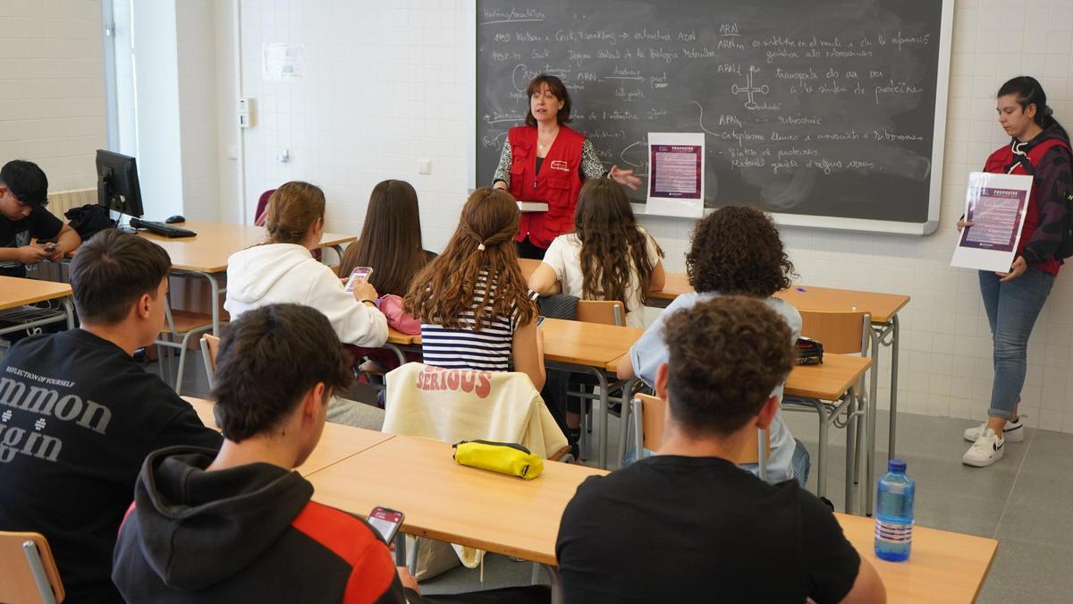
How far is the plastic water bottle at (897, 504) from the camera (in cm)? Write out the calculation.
Opposite edges: (896, 458), (892, 562)
Physical size ≈ 20.9 cm
Size in the image = √((896 - 892)² + (562 - 458)²) = 104 px
Focal length ≈ 1060 px
Distance from the camera = focal length × physical size / size in the image = 1060 × 20.9 / 104 = 213.0 cm
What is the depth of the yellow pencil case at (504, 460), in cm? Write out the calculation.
Opposite edges: (452, 447), (543, 467)
Physical size ≈ 22.7 cm
Size in the image = √((543 - 452)² + (467 - 447)²) = 93 px
Distance from the camera = focal length × physical size / size in the image = 1060 × 22.7 / 93 = 258.7 cm
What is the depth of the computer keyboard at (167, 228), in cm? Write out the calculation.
Opposite edges: (129, 220), (194, 236)
Physical size ≈ 38.5 cm
Size in the image = √((194 - 129)² + (236 - 220)²) = 67 px
Distance from the camera = focal length × physical size / size in the image = 1060 × 38.5 / 67 = 609.1 cm
